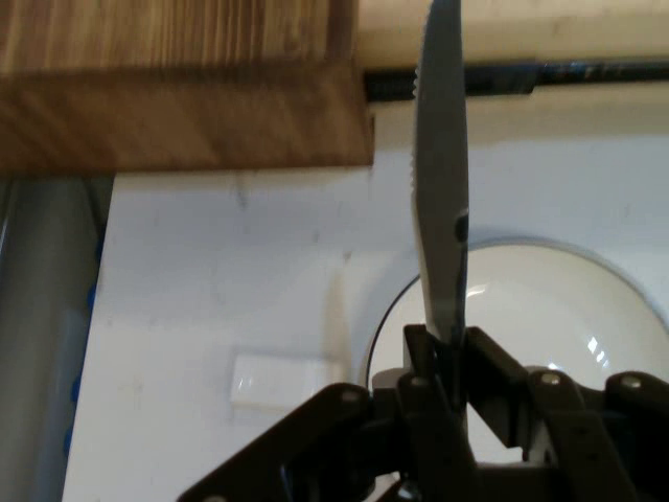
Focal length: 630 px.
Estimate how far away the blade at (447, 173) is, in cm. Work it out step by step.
Actual size ≈ 1.3 cm
Edge pixels: (414, 173), (467, 173)
Size in pixels = 467 − 414 = 53 px
Distance from the camera = focal length × actual size / size in pixels = 630 × 1.3 / 53 = 15.5 cm
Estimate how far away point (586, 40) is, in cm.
36.1
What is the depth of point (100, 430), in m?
0.432
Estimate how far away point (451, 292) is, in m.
0.164
